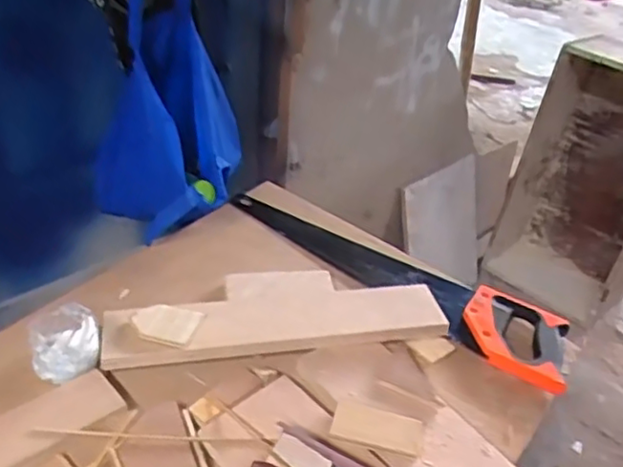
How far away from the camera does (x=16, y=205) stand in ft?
3.265

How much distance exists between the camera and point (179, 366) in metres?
0.716

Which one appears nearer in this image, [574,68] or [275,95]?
[275,95]

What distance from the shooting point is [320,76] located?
4.604 feet

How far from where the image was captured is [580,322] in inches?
81.62

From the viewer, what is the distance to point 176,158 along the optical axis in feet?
2.841

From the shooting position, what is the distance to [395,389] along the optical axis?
2.340ft

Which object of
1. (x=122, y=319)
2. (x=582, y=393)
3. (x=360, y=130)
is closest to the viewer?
(x=122, y=319)

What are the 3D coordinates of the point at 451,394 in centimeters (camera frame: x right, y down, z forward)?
(15.8, 18.2, 74.0)

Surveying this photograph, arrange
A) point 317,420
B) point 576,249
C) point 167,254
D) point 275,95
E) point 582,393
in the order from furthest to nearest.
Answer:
1. point 576,249
2. point 582,393
3. point 275,95
4. point 167,254
5. point 317,420

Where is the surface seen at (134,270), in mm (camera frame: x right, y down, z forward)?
(-226, 47, 839)

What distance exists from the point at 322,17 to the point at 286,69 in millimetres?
145

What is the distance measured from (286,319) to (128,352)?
0.598 feet

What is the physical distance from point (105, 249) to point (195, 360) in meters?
0.440

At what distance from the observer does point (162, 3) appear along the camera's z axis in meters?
0.896

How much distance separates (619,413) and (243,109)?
1324 mm

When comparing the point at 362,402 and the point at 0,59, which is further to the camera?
the point at 0,59

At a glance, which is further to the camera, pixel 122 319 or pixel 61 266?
pixel 61 266

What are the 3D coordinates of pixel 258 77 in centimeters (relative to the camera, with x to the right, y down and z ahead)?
(-9.8, -28.6, 120.8)

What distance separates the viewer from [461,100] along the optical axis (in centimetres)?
186.7

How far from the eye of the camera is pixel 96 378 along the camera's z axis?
68.5 centimetres

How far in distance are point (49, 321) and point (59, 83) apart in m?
0.383

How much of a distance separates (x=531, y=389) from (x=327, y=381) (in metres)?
0.249
